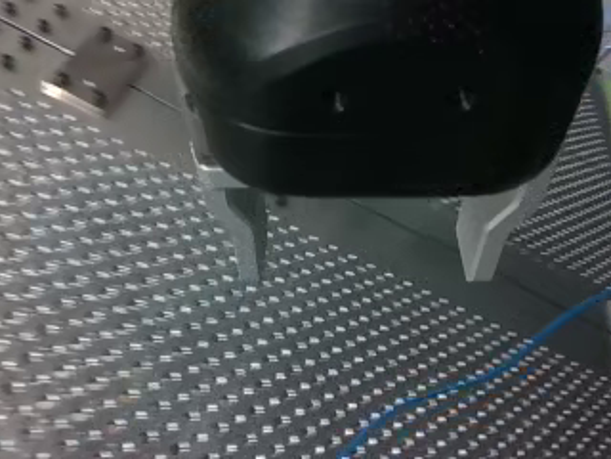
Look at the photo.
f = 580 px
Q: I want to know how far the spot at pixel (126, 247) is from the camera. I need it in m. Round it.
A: 0.41 m
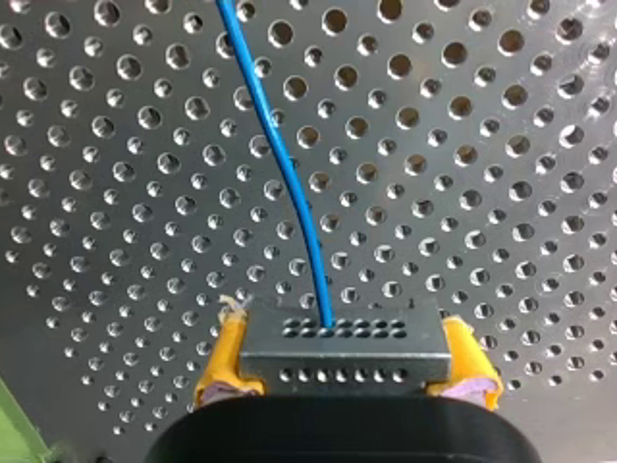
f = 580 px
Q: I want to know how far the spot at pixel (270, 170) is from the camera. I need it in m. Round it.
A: 0.24 m
